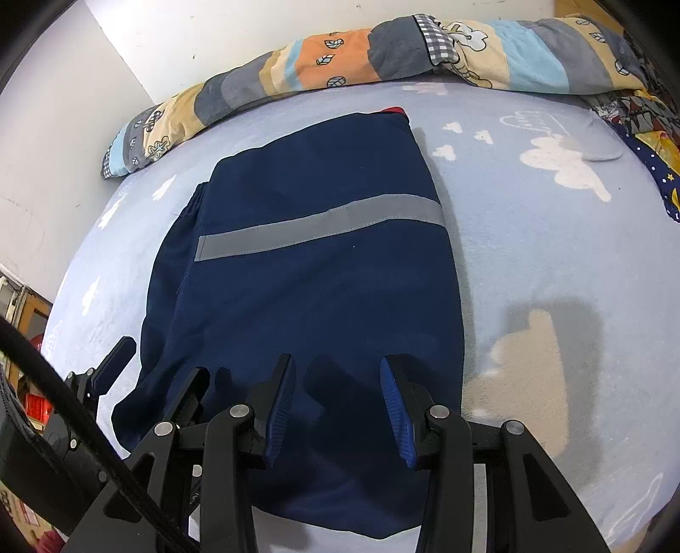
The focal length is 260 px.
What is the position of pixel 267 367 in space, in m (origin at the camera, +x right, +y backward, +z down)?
(-0.040, -0.146, 0.044)

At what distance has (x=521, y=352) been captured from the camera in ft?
0.458

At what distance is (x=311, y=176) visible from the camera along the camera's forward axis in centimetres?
20.1

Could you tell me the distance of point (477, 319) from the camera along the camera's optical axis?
16.0cm

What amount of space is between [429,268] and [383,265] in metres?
0.027

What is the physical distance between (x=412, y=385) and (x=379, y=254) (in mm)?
85

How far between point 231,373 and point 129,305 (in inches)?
11.03

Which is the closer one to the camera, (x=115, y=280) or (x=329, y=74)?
(x=115, y=280)

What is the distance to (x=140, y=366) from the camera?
0.234 metres

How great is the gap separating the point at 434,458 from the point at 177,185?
23.02 inches

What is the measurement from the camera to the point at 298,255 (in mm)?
175

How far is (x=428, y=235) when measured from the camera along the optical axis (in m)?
0.153

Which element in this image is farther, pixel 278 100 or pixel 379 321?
pixel 278 100

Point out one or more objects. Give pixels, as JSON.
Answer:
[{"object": "patchwork quilt", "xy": [383, 60]}]

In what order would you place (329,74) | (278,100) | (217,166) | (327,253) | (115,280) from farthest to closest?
(278,100) > (329,74) > (115,280) > (217,166) > (327,253)

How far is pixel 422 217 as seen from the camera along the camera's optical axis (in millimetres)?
160

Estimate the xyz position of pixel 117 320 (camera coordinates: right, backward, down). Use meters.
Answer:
(-0.336, -0.294, 0.042)

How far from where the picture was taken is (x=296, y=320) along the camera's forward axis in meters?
0.152
